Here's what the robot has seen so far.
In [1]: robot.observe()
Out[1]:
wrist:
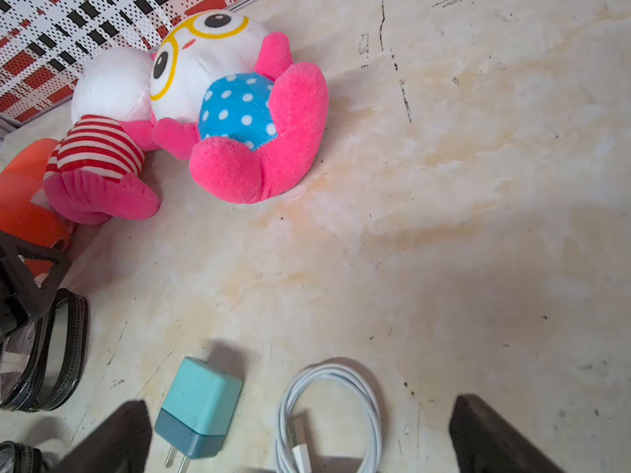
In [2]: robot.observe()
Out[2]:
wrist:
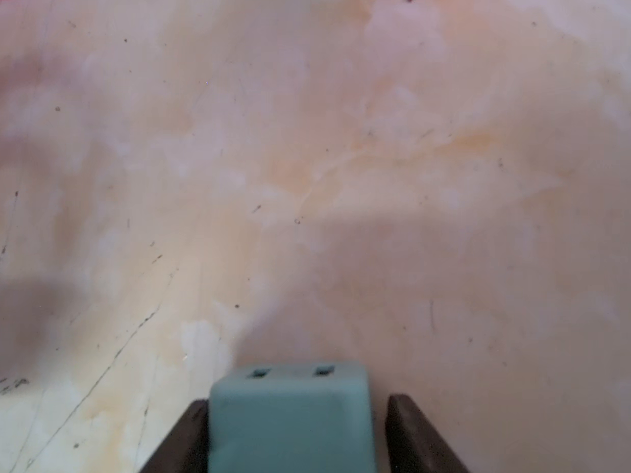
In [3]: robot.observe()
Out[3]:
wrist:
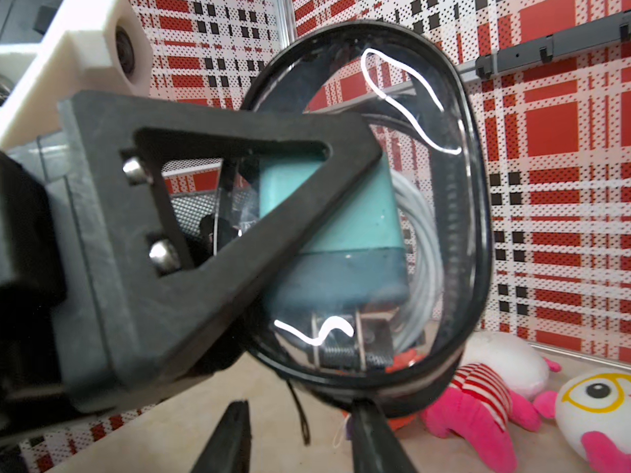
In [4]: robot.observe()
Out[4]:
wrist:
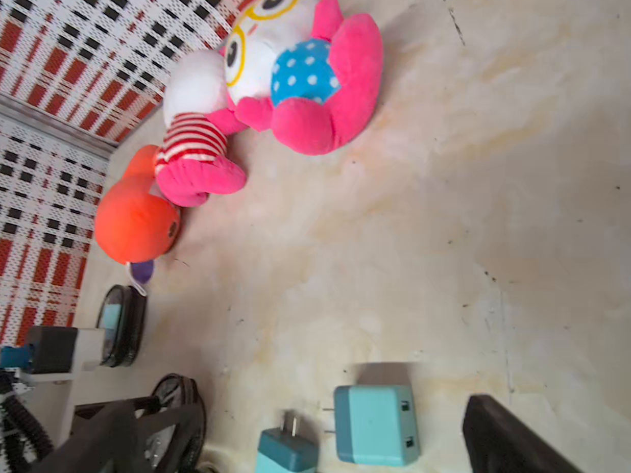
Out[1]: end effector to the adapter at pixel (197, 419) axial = 7.8 cm
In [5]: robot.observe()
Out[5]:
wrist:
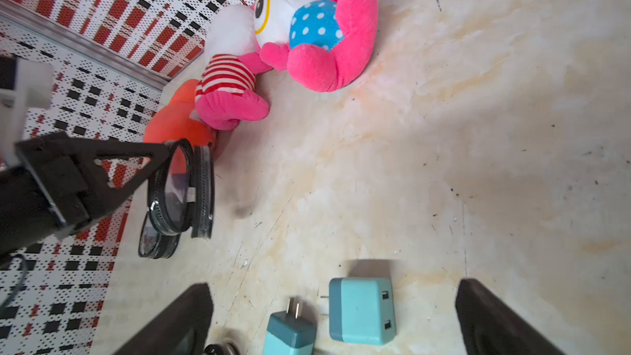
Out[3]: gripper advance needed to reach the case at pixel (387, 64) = 5.7 cm
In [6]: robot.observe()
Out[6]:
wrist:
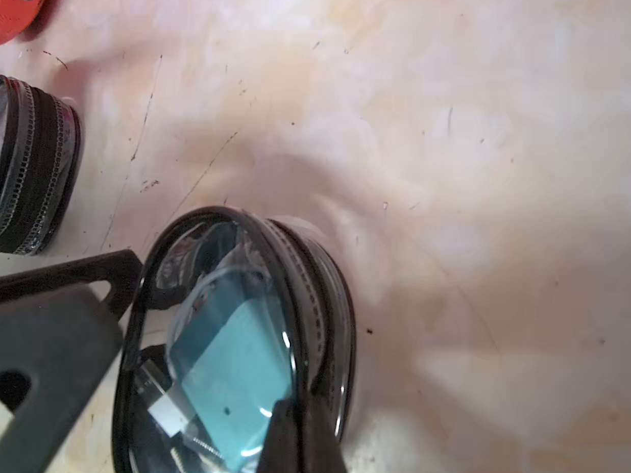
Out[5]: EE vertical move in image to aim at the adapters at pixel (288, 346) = down
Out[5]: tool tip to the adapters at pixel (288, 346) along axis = 6.8 cm
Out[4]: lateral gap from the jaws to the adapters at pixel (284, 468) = left by 1.0 cm
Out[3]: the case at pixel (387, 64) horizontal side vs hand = right
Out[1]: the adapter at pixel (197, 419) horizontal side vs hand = left
